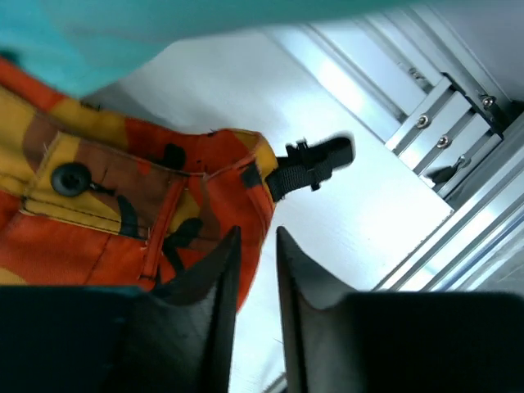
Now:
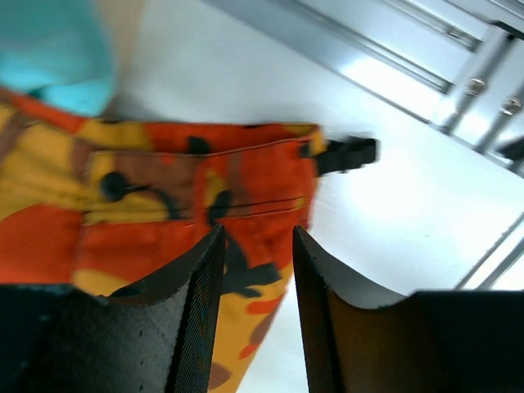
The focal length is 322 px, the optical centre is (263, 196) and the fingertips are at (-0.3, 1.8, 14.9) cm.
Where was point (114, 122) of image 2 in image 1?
[92, 109]
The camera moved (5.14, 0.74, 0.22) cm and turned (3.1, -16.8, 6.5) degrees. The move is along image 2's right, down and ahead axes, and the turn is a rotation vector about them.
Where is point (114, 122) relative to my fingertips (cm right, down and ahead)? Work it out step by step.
In image 1: (92, 109)
Lens distortion: small
Corrected for the turn = (92, 109) rotated by (-3.1, 16.8, -6.5) degrees = (194, 148)
Shift in x = 194 - 114 = 80 px
Pixels from centre = 194 - 263 = -69 px
Depth = (focal length * move right - pixels from centre * move ahead) / shift = (322 * 5.14 - (-69) * 0.22) / 80 = (1655.08 - (-15.18)) / 80 = 1670.26 / 80 = 20.9 cm
Right of the camera = (x - centre x) * depth / focal length = (114 - 263) * 20.9 / 322 = -9.7 cm
Down from the camera = (y - centre y) * depth / focal length = (122 - 196) * 20.9 / 322 = -4.8 cm
From the fingertips = (right, down, depth) - fingertips = (-9.7, -4.8, 20.9) - (-0.3, 1.8, 14.9) = (-9.4, -6.6, 6.0) cm
If I closed now, would that point be between the fingertips? no
